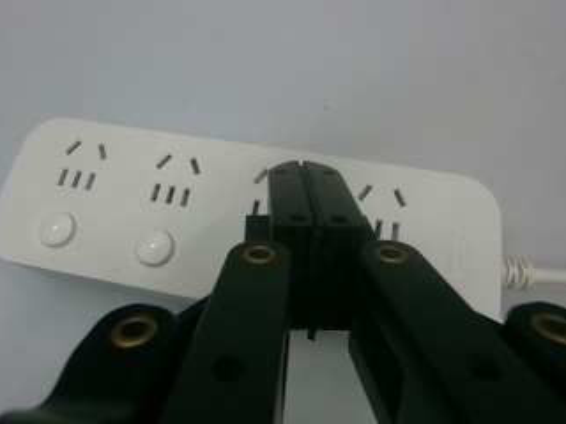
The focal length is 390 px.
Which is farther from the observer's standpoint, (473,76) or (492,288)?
(473,76)

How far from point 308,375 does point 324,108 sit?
132 millimetres

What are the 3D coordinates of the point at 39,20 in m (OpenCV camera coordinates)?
(-0.152, -0.120, 0.234)

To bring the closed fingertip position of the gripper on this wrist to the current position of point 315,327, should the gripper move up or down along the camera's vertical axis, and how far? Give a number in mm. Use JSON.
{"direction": "down", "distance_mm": 32}

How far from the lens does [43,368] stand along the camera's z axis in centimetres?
16.5

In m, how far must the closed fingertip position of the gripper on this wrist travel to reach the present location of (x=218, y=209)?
0.06

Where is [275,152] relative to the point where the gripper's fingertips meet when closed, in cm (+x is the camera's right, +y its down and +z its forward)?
(-0.6, -2.0, 5.5)

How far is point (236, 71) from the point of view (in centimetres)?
21.5

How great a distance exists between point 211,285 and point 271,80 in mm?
123

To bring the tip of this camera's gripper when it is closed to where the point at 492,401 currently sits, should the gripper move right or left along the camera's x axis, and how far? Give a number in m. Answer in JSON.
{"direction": "right", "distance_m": 0.024}

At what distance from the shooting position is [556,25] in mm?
218

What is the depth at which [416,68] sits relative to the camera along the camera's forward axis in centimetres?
21.1

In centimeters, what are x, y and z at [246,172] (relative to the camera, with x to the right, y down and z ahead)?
(-1.5, -1.7, 16.0)

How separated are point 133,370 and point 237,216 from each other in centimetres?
10.3

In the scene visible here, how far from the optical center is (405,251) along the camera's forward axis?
0.270ft

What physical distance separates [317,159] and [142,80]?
12.1cm

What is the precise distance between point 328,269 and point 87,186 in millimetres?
119

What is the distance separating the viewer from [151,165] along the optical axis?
163mm

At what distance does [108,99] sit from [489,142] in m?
0.20

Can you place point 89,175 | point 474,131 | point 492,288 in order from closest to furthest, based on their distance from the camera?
point 492,288
point 89,175
point 474,131

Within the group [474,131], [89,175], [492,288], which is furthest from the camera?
[474,131]

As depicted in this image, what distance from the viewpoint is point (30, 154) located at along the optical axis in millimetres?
166

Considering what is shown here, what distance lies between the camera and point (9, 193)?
0.16 metres

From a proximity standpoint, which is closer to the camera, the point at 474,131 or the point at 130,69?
the point at 474,131

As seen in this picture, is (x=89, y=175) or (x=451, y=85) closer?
(x=89, y=175)

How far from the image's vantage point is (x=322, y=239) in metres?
0.09

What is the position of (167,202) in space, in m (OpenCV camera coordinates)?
(-0.048, -0.004, 0.157)
